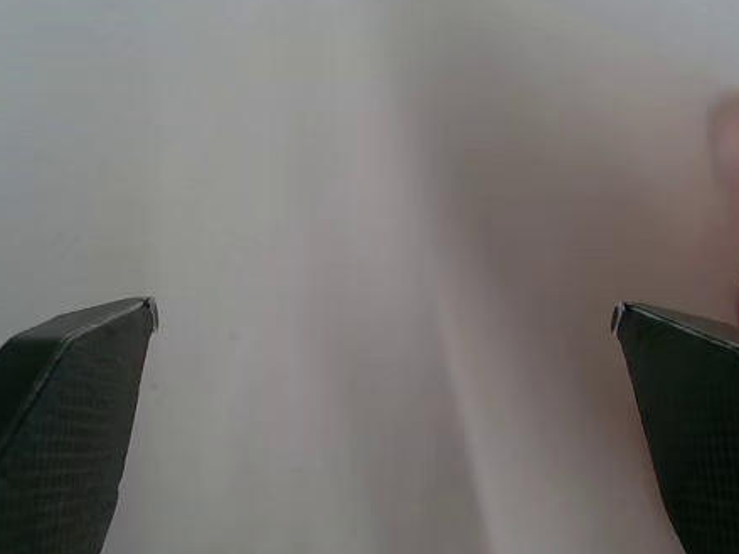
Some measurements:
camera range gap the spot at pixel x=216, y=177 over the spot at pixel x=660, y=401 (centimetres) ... 7.0
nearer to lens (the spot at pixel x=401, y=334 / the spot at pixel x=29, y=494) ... spot at pixel x=29, y=494
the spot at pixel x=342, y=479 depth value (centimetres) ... 12.9
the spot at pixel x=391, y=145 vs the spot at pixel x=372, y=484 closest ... spot at pixel x=372, y=484
